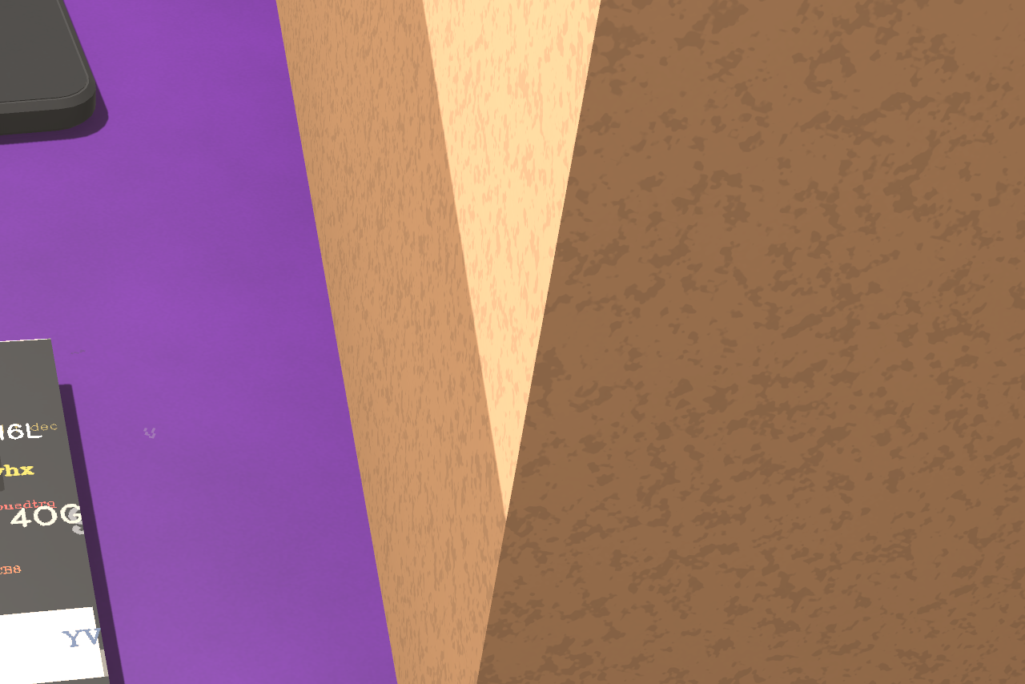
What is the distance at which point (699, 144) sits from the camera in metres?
0.264

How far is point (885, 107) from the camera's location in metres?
0.265

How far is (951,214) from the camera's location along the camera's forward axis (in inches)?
10.89

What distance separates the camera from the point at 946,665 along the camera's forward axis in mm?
331

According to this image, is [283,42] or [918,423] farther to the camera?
[283,42]

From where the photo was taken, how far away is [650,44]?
0.254 metres

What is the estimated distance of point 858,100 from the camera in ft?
0.864

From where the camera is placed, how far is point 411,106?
0.366 metres

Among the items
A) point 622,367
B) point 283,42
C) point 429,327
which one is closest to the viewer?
point 622,367

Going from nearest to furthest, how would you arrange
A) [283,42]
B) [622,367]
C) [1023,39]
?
[1023,39] < [622,367] < [283,42]

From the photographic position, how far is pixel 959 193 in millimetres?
275

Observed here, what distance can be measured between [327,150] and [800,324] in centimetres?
19.6

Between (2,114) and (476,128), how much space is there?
19.9 centimetres

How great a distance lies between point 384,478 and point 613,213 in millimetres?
134

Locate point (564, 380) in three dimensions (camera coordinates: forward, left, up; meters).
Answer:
(0.283, -0.007, -0.005)

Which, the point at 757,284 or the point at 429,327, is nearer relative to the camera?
the point at 757,284

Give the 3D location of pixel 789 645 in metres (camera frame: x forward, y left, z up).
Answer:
(0.322, -0.039, -0.043)

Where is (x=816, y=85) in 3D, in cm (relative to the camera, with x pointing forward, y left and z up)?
(26.1, -3.5, 2.9)

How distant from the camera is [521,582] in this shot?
304 millimetres

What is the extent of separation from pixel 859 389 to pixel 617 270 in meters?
0.040

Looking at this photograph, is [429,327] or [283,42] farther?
[283,42]

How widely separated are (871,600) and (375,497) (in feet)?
0.366

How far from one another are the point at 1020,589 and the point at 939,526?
0.79 inches
